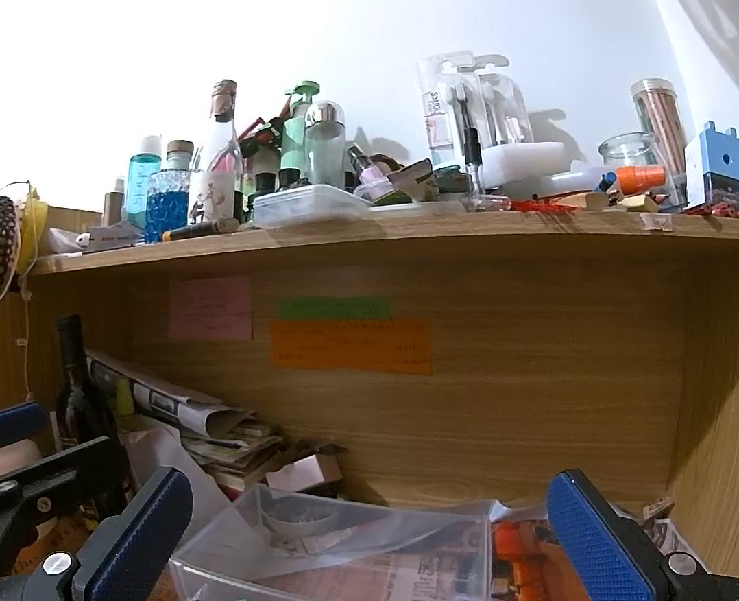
### What is the direct line distance between the surface at (x=404, y=575) and the surface at (x=90, y=526)? I need it in millimeters.
approximately 361mm

### The surface at (x=404, y=575) — depth? I need it in millimeters.
approximately 375mm

### What's the depth of the surface at (x=136, y=261) in this frame? I need it in millimeters.
approximately 345mm

### The surface at (x=223, y=124) — depth? I need it in millimeters.
approximately 383mm

### Give me the depth of the surface at (x=610, y=393). I need it in millimeters.
approximately 432mm

### From the camera, how far is the surface at (x=121, y=79)? I need it in millimeters.
approximately 651mm

